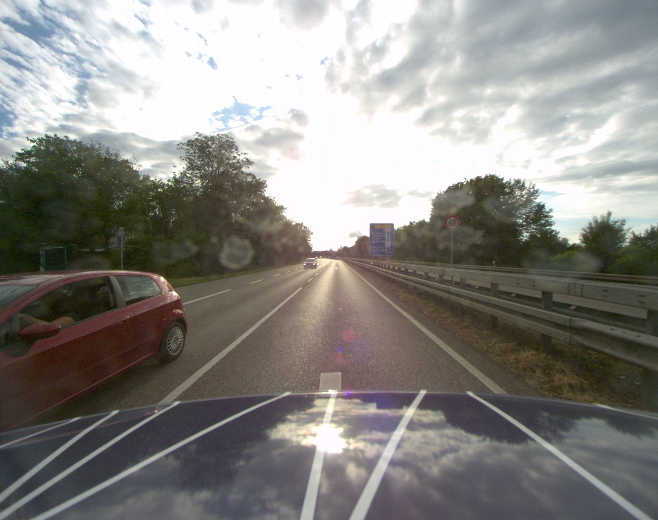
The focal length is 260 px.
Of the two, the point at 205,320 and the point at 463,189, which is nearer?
the point at 205,320

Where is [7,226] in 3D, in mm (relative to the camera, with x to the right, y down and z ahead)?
(-27331, -2892, 23054)

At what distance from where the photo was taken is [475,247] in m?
31.9

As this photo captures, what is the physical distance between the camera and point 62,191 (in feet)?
84.6

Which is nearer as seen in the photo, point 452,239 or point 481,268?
point 481,268

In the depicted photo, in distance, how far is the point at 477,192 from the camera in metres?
30.4

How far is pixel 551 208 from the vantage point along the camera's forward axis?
90.1 feet

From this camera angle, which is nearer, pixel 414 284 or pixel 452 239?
pixel 414 284

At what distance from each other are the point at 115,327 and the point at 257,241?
39.9 metres

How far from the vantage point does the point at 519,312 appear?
4431mm

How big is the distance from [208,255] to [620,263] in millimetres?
40378

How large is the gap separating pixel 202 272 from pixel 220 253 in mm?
3609

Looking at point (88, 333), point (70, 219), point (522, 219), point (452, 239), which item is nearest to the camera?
point (88, 333)

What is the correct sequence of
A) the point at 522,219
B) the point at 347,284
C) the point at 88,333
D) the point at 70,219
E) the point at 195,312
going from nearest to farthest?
the point at 88,333, the point at 195,312, the point at 347,284, the point at 70,219, the point at 522,219

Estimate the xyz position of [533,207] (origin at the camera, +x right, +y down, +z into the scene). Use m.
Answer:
(22.74, -5.84, 28.57)

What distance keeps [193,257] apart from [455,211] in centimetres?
3224

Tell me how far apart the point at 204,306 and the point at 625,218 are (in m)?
40.1

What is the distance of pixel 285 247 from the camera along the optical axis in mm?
70057

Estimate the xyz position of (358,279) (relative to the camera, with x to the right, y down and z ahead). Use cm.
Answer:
(204, 134, 1817)

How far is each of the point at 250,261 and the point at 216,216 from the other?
7332 mm

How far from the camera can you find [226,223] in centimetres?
2926

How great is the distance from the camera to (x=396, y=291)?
11396 millimetres

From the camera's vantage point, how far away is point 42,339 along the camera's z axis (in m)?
2.70
